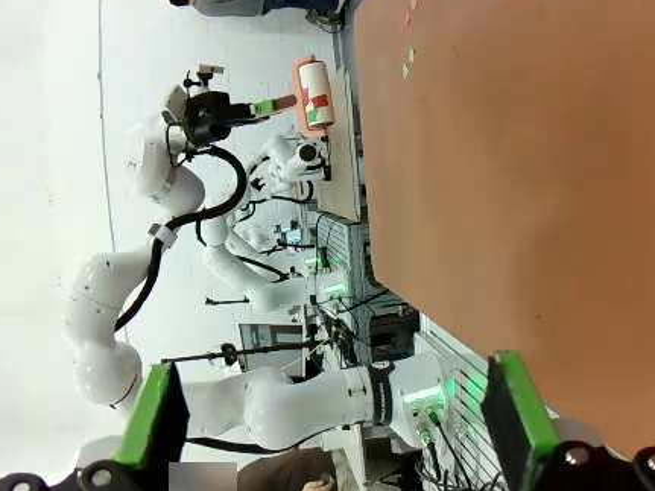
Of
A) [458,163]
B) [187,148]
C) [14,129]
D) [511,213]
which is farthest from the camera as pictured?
[14,129]

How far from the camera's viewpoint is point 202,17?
4028 mm

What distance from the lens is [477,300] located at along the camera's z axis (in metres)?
0.70

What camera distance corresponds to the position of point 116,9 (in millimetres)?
3887

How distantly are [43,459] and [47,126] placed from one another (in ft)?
9.52

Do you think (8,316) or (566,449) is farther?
(8,316)

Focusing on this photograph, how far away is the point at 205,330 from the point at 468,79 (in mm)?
4052

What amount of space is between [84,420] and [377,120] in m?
4.24

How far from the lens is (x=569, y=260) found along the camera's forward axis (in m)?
0.47

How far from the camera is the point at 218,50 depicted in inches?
161.23

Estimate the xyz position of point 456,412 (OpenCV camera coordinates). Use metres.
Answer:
(0.244, 0.318, 0.993)

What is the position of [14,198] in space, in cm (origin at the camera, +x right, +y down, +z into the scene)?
(-253.0, -37.2, 394.3)

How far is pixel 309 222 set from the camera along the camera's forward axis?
3.21 m

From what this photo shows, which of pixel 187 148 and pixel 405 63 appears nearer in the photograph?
pixel 405 63

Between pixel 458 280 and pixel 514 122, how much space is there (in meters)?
0.29

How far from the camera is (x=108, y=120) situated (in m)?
4.01

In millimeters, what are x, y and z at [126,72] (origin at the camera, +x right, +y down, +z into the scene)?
(-1581, -1353, 3984)

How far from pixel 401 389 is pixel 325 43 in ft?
12.27

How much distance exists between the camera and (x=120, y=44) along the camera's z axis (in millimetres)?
3938

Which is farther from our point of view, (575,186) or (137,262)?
(137,262)

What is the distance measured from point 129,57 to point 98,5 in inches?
20.93

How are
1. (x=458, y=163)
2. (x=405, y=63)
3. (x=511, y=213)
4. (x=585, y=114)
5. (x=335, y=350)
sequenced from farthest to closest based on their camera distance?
(x=335, y=350)
(x=405, y=63)
(x=458, y=163)
(x=511, y=213)
(x=585, y=114)

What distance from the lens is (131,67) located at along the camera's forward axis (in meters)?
3.98
